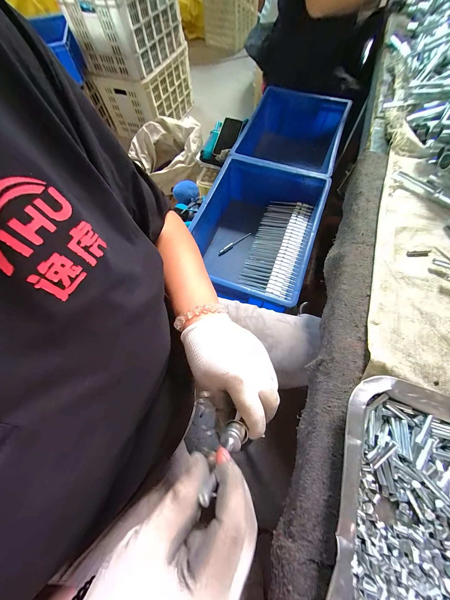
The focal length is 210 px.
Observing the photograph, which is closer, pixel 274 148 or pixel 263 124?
pixel 263 124

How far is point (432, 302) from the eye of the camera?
0.789 ft

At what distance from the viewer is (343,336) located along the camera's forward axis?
8.88 inches

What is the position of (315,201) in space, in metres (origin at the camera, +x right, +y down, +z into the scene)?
(0.269, -0.292, 0.621)

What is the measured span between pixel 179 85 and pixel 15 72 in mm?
1452

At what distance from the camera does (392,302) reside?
24.1 centimetres

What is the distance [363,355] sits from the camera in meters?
0.21

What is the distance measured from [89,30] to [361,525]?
65.77 inches

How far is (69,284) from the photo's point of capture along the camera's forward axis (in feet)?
0.47

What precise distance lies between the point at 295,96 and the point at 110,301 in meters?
0.97

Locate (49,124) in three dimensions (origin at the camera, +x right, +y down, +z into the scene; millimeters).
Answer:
(-117, -118, 140)

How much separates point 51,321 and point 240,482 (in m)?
0.17

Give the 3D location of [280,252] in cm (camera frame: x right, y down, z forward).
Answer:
(15.0, -13.0, 56.9)

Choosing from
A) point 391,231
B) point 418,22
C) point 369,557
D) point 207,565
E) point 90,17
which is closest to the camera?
point 207,565

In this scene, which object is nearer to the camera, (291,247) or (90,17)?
(291,247)

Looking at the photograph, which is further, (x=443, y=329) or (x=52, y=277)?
(x=443, y=329)

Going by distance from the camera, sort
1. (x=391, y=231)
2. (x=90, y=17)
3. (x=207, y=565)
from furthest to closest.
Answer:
(x=90, y=17) > (x=391, y=231) > (x=207, y=565)

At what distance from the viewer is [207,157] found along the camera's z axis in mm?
736

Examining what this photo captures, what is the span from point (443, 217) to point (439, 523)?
13.45 inches

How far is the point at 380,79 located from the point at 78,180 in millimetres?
693

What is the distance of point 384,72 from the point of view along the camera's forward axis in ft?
1.54

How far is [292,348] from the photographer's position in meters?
0.33

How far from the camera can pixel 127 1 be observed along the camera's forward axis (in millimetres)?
801
